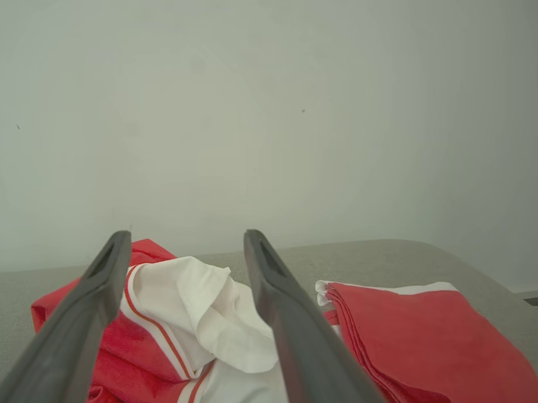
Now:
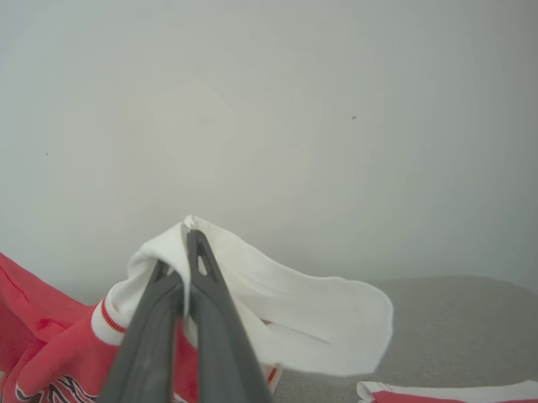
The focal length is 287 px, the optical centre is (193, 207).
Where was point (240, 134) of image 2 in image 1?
[205, 117]
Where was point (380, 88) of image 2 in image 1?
[318, 85]
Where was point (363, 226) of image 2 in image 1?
[305, 202]
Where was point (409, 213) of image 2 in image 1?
[340, 191]
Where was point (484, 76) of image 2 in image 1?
[393, 81]
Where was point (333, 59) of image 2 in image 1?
[282, 59]
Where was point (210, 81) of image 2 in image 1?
[180, 68]
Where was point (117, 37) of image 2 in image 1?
[96, 20]
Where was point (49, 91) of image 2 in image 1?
[21, 64]
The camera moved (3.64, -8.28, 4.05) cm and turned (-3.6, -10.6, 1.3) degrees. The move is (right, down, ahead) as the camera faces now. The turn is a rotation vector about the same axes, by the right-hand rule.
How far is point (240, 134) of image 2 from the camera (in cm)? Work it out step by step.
Match in image 1: (205, 117)
Lens distortion: small
With the camera's turn undone = (205, 117) rotated by (3.6, 10.6, -1.3) degrees = (258, 93)
Parallax in y = 93 - 134 = -41 px
Pixels from centre = 93 - 207 = -114 px
Depth = (focal length · move down - pixels from centre · move ahead) / parallax = (287 · (-8.28) - (-114) · 4.05) / (-41) = (-2376.36 - (-461.7)) / (-41) = -1914.66 / (-41) = 46.7 cm
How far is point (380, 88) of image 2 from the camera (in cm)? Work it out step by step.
Match in image 1: (318, 85)
Lens distortion: small
With the camera's turn undone = (318, 85) rotated by (3.6, 10.6, -1.3) degrees = (390, 44)
Parallax in y = 44 - 88 = -44 px
Pixels from centre = 44 - 207 = -163 px
Depth = (focal length · move down - pixels from centre · move ahead) / parallax = (287 · (-8.28) - (-163) · 4.05) / (-44) = (-2376.36 - (-660.15)) / (-44) = -1716.21 / (-44) = 39.0 cm
